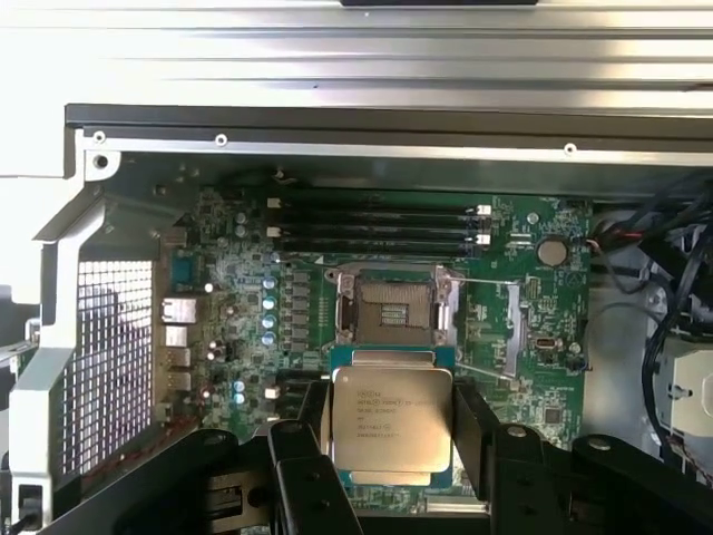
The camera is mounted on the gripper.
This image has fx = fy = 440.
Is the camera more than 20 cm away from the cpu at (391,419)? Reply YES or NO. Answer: NO
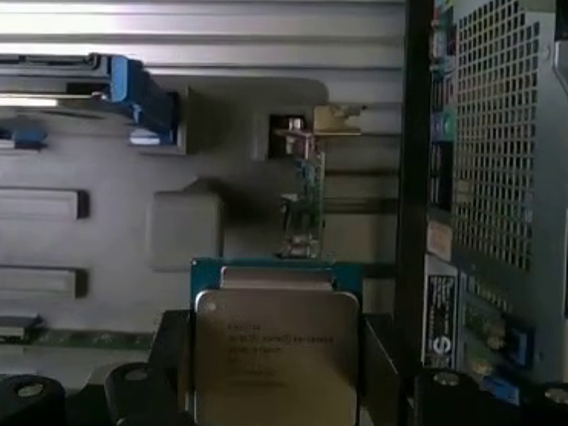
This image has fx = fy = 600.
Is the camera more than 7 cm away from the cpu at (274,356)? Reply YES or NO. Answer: YES
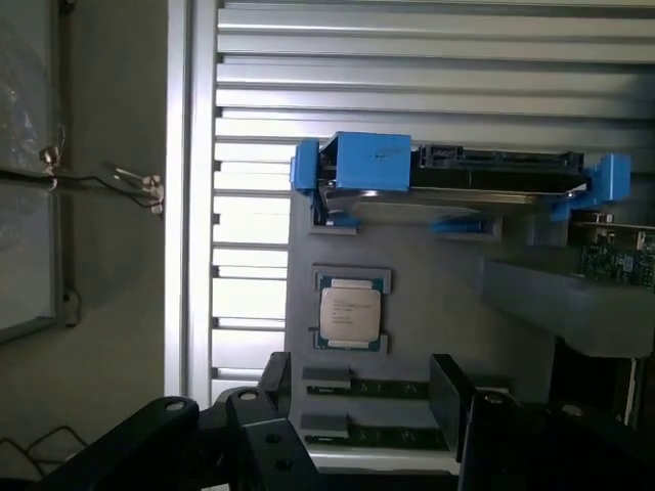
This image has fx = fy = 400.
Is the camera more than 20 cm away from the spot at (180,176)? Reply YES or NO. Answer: YES
